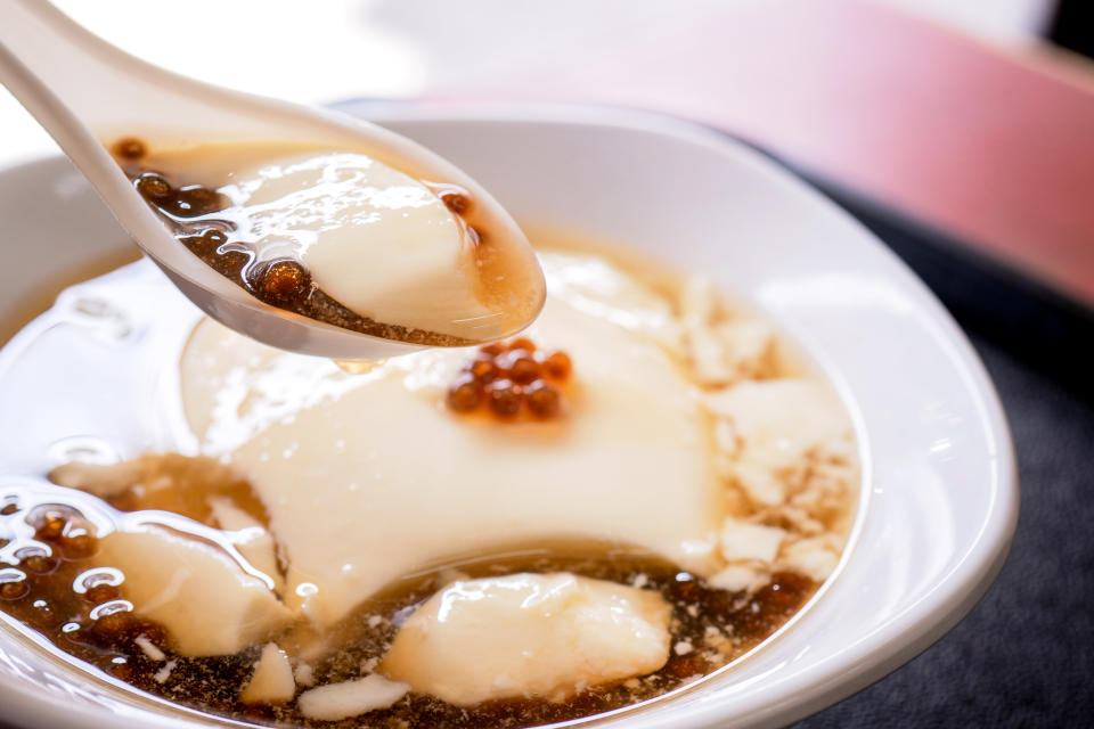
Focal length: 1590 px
Let me know the depth of the crumbled tofu piece at (x=529, y=637).
Roughly 20.2 centimetres.
How long is the crumbled tofu piece at (x=529, y=637) in actual size?
Estimated 3.6 centimetres.
